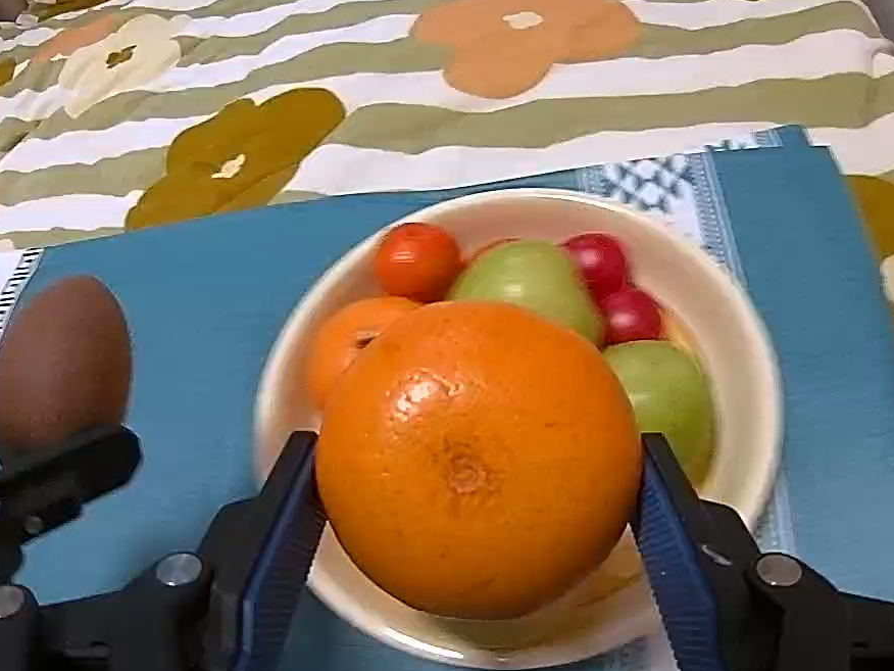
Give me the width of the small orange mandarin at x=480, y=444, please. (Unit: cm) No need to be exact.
5 centimeters.
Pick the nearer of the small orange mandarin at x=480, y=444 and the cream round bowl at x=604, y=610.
The small orange mandarin.
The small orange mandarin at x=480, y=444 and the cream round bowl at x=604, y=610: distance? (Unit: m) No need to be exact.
0.13 meters.
